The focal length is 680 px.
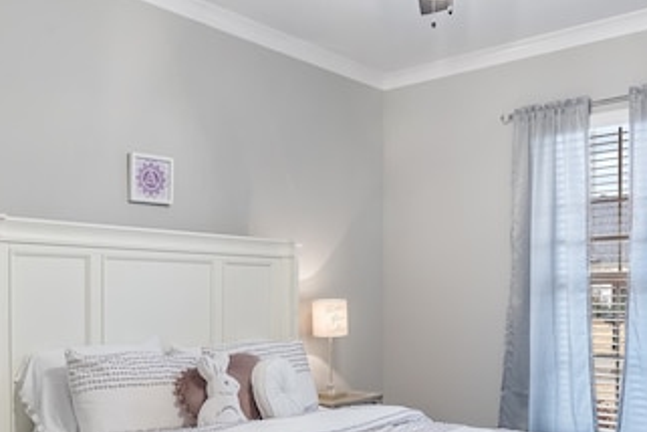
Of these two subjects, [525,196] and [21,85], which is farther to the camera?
[525,196]

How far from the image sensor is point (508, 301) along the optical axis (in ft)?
13.3

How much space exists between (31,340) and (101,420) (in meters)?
0.52

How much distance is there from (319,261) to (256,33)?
1397mm

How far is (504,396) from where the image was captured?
3978 mm

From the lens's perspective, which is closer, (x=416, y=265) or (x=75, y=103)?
(x=75, y=103)

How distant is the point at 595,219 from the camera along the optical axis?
390cm

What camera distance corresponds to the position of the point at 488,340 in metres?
4.17

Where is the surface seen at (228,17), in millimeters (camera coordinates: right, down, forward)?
(-503, -1063, 3864)

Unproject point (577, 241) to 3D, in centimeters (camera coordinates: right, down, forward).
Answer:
(145, 15, 380)

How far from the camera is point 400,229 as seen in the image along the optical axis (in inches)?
185

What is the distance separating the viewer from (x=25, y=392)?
9.02ft

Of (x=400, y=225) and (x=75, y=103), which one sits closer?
(x=75, y=103)

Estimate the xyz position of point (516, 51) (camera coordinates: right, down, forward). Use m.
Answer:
(1.18, -0.99, 4.19)

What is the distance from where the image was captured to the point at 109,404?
2611mm

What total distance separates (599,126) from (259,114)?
196 centimetres

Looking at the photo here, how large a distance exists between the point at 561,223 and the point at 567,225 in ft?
0.12

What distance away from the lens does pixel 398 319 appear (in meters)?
4.66

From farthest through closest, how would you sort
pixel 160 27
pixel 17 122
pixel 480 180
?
1. pixel 480 180
2. pixel 160 27
3. pixel 17 122

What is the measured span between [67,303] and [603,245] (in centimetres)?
287

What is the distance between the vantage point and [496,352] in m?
4.13

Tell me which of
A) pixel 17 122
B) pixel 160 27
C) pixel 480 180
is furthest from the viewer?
pixel 480 180

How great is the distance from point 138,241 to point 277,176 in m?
1.11
